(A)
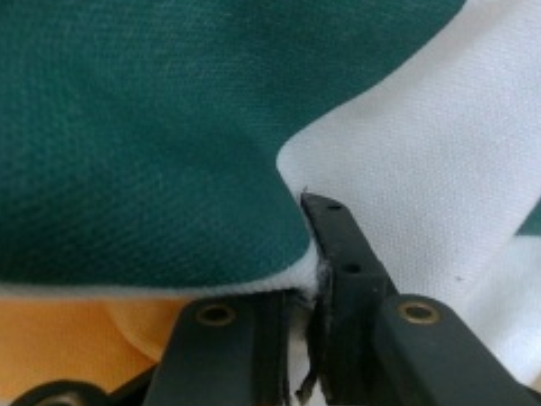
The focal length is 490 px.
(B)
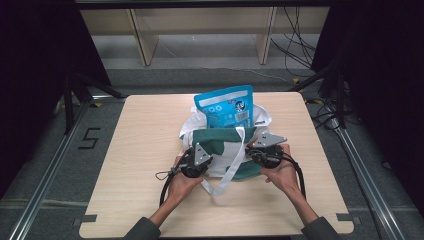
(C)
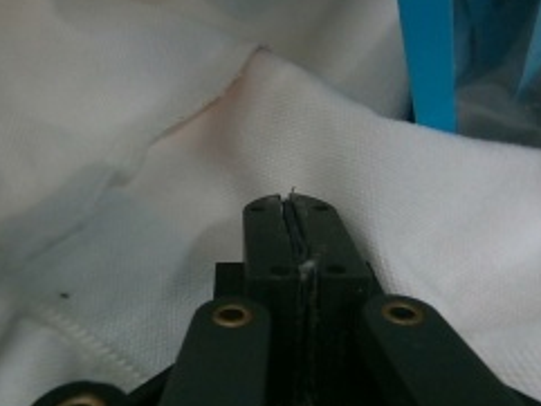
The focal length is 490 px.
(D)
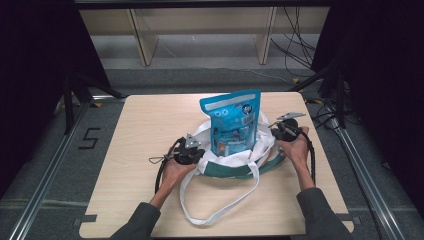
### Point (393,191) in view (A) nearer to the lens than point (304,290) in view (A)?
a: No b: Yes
a: No

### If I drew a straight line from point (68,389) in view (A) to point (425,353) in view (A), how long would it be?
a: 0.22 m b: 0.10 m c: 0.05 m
c: 0.05 m

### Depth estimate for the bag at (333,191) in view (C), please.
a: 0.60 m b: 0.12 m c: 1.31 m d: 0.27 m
b: 0.12 m

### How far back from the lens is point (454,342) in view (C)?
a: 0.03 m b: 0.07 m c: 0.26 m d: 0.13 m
b: 0.07 m

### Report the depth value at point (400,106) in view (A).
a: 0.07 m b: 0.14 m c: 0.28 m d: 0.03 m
b: 0.14 m

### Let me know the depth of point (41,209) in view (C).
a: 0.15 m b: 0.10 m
a: 0.15 m

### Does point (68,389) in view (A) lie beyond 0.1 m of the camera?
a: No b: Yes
a: No

